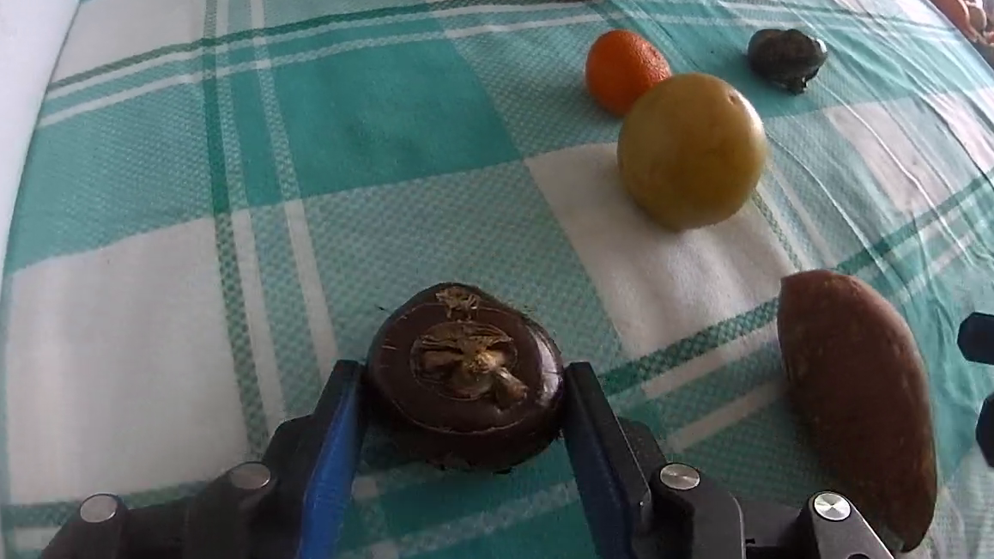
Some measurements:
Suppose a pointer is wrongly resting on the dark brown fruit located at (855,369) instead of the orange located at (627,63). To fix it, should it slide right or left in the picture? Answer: left
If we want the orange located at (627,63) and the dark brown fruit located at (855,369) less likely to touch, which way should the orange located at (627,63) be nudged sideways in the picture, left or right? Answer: left
